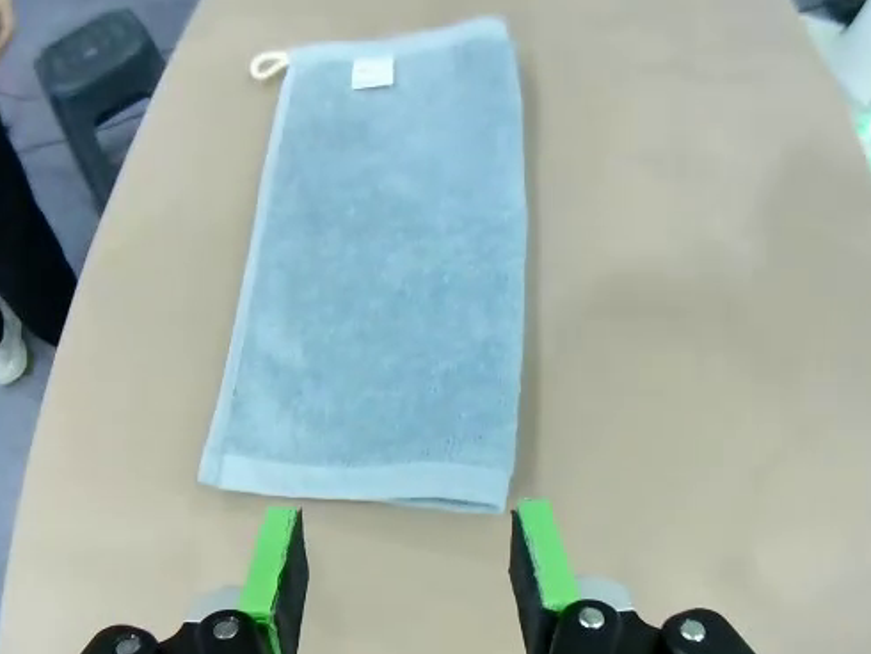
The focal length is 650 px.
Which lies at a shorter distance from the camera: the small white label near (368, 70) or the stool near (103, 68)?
small white label

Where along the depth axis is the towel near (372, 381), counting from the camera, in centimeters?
36.0

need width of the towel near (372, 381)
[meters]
0.172

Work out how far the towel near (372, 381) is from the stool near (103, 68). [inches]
47.7

